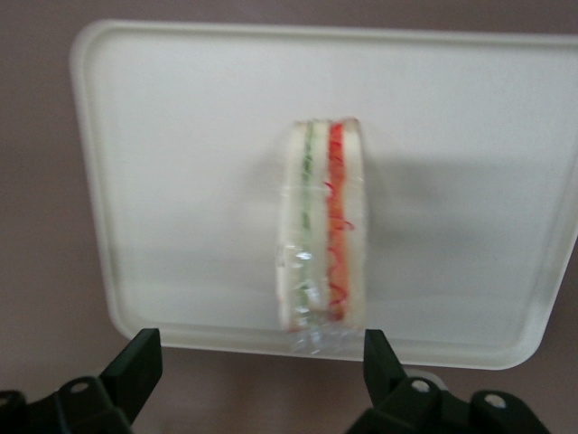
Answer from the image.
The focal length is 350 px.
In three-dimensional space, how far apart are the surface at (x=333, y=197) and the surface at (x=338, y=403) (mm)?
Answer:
Around 244 millimeters.
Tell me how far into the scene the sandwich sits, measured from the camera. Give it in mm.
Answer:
Somewhere near 192 millimeters.
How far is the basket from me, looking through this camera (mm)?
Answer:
I'd need a view that shows the basket, and this one doesn't.
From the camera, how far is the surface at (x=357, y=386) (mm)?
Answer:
Looks like 337 millimeters.
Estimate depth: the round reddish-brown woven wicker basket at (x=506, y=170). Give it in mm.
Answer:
I can't tell, because I don't see any round reddish-brown woven wicker basket.
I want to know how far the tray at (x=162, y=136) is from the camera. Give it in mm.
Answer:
266 millimeters, roughly.
